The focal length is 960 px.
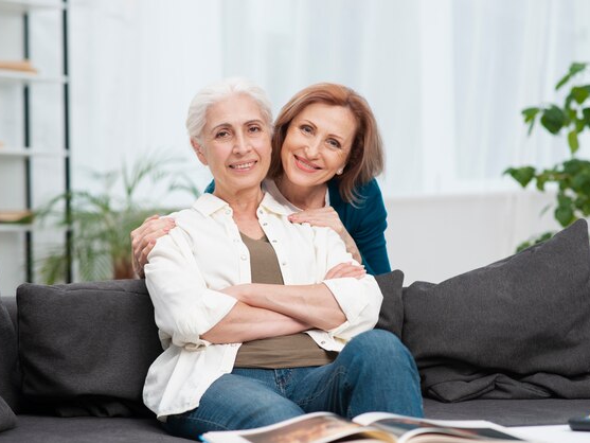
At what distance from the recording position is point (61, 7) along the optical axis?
17.8 feet

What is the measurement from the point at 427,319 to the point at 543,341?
31 centimetres

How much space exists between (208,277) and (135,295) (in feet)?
0.86

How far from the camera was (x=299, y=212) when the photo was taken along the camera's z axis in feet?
8.32

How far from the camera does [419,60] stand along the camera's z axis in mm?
4836

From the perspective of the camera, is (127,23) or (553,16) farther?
(127,23)

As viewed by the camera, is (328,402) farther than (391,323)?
No

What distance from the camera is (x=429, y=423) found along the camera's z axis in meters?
1.52

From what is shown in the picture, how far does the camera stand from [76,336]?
236 cm

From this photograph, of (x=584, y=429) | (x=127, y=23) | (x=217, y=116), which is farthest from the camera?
(x=127, y=23)

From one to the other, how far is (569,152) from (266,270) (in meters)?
2.73

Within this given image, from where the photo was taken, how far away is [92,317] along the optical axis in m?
2.38

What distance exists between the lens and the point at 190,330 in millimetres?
2117

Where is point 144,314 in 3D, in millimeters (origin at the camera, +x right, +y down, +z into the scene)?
(-381, 235, 2435)

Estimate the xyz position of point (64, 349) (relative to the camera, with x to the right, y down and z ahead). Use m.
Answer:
(-0.56, 0.31, 2.35)

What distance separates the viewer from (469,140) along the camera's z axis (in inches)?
186

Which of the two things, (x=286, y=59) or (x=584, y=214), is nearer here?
(x=584, y=214)

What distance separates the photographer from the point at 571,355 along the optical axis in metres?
2.56

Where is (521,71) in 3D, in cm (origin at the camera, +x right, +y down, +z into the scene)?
(108, -72, 462)

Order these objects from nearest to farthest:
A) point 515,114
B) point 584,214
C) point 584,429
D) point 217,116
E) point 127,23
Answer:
point 584,429 → point 217,116 → point 584,214 → point 515,114 → point 127,23

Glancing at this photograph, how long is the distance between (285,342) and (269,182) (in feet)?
1.86

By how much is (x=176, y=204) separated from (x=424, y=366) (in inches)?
142

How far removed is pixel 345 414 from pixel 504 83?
2.98 meters
